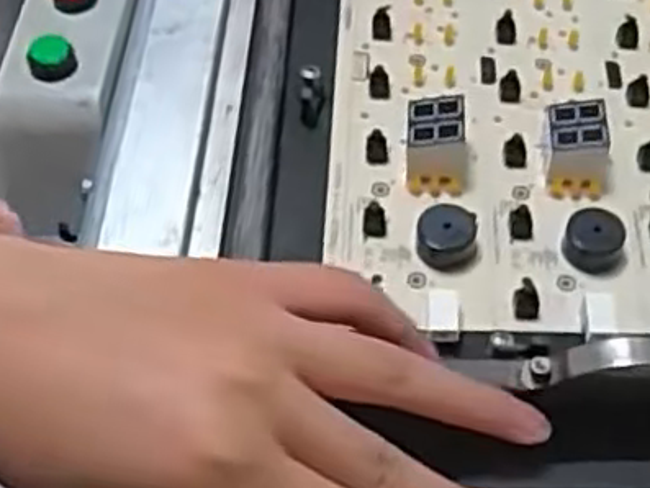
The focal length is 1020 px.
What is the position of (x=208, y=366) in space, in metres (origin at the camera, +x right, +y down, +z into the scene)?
(-0.028, 0.030, 0.257)

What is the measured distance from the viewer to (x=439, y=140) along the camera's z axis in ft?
1.213

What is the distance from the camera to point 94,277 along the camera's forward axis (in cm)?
27.8

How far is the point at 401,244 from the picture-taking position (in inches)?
14.31

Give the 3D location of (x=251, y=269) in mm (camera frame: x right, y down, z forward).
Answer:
(-20, 7, 285)

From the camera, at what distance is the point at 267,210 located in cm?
36.7

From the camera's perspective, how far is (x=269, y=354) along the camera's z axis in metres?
0.267

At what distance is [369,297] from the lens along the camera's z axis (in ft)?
0.956

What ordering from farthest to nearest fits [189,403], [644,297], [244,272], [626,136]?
[626,136] > [644,297] > [244,272] > [189,403]

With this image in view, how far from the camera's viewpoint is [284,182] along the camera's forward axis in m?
0.379

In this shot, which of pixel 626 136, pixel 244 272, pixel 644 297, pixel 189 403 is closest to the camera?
pixel 189 403

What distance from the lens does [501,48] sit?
0.423 metres

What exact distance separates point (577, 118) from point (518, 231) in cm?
4.8

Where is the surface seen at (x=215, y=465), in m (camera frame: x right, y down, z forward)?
(-0.025, 0.052, 0.246)

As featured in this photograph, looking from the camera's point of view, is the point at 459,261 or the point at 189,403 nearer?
the point at 189,403

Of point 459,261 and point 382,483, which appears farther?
point 459,261

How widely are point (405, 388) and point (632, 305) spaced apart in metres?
0.111

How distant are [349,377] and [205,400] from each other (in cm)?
4.0

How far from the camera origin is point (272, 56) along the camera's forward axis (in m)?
0.410

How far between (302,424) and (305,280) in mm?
43

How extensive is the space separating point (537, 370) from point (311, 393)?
0.085 m

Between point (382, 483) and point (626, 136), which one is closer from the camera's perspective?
point (382, 483)
